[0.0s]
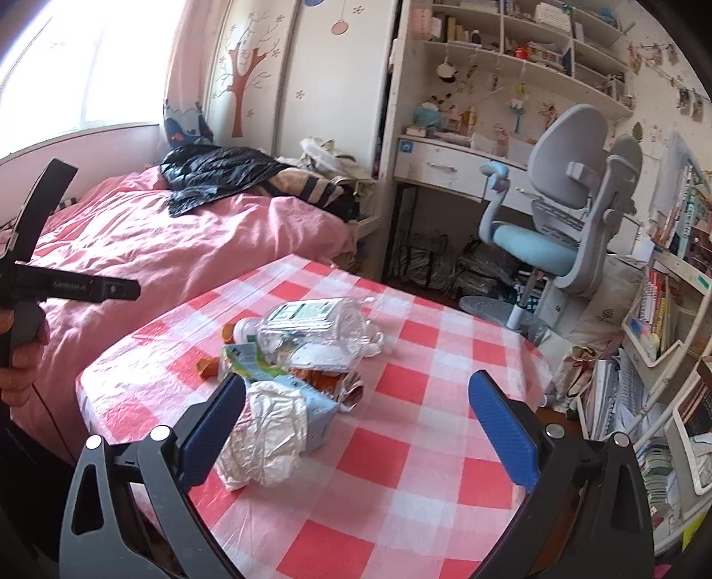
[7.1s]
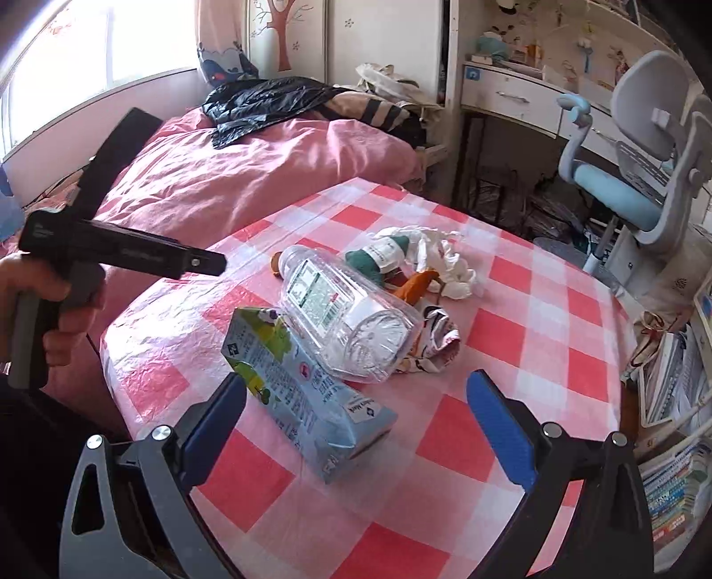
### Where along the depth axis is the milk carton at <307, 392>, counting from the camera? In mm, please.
approx. 145 mm

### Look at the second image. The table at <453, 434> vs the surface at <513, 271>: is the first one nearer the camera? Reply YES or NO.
YES

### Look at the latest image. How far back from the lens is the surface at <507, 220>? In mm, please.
approx. 1201 mm

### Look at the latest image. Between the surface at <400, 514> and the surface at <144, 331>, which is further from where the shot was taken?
the surface at <144, 331>

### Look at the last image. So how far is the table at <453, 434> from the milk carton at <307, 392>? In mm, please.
approx. 108 mm

